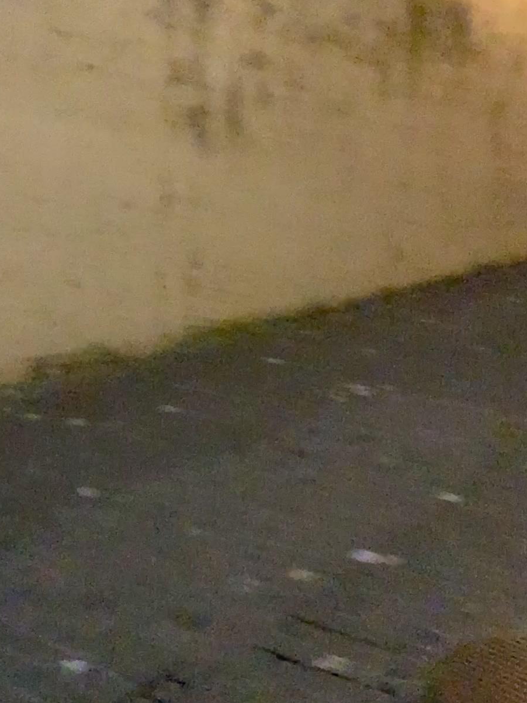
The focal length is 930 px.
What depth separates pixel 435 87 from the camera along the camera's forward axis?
4.47 m

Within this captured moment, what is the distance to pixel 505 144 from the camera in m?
3.82

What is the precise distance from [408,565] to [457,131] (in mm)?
1990

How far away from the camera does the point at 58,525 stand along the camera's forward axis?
3.67m

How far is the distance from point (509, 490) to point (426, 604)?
1267 millimetres

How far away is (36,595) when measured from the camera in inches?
123

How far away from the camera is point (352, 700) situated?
104 inches

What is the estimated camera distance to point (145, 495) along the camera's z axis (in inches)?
159

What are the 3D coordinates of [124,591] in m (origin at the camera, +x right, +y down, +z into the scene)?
(-0.47, 0.81, 3.20)

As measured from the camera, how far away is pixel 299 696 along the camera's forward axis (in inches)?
104

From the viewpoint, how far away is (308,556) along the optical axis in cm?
357

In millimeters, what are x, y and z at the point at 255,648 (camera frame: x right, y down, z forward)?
(-26, 897, 2907)

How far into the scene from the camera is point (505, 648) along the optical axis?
2.97 meters

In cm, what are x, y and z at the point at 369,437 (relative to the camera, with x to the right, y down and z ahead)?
(54, 44, 488)
